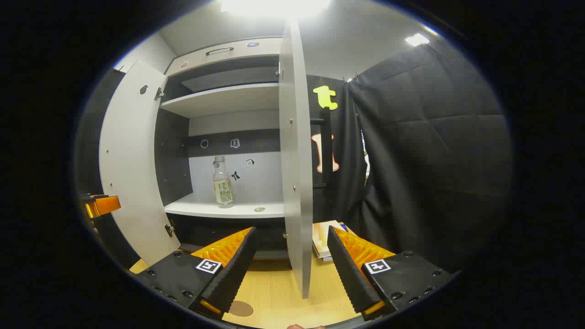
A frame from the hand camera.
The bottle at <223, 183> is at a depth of 39.9 cm.
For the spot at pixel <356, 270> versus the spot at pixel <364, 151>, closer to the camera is the spot at pixel <356, 270>.
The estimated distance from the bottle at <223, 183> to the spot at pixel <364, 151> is 103.2 cm.
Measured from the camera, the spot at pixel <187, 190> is 52.3 cm away.
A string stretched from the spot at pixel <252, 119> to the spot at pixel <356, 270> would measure 66.1 cm.
